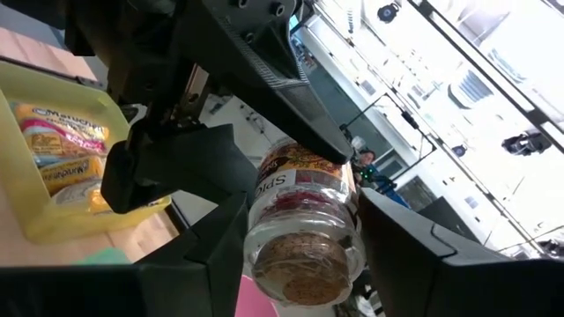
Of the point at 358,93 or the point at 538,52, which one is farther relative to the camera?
the point at 358,93

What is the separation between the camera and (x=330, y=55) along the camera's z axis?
4.66 m

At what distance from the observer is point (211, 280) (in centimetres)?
6.2

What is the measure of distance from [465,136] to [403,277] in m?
4.70

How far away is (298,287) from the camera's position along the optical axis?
0.09 meters

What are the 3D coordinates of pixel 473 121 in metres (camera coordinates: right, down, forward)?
(2.654, -0.495, 3.918)

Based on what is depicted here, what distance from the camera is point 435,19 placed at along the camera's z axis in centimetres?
302.9

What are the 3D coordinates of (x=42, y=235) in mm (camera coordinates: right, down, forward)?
(-271, 89, 324)

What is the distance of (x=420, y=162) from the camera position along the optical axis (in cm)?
425.8

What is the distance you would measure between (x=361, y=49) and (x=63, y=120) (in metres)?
4.65

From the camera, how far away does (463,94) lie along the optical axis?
384.0 cm

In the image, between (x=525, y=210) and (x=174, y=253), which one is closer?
(x=174, y=253)

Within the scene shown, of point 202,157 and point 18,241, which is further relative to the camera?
point 18,241

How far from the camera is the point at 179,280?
0.05 m

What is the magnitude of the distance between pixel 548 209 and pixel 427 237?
4.71 metres

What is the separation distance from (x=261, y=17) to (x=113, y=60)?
71 mm

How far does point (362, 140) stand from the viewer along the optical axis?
4.49 m

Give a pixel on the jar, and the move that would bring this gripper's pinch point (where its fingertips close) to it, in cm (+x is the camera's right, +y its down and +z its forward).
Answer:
(302,230), offset (-0.4, 0.3, -2.4)
